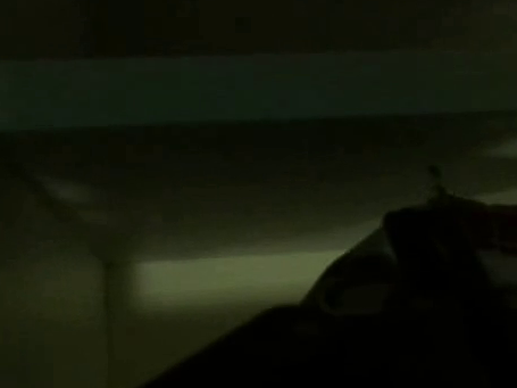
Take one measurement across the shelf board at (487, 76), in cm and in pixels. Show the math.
True size ≈ 1.1 cm
Opposite edges: (487, 51), (489, 110)
Size in pixels = √((489 - 487)² + (110 - 51)²) = 59 px
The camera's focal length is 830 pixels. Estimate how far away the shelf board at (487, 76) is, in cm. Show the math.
Depth = focal length × true size / size in pixels = 830 × 1.1 / 59 = 15.5 cm
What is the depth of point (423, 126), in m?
0.170
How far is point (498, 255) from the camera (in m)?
0.166
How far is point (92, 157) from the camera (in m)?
0.175
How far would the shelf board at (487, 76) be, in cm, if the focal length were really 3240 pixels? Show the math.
Depth = focal length × true size / size in pixels = 3240 × 1.1 / 59 = 60.4 cm
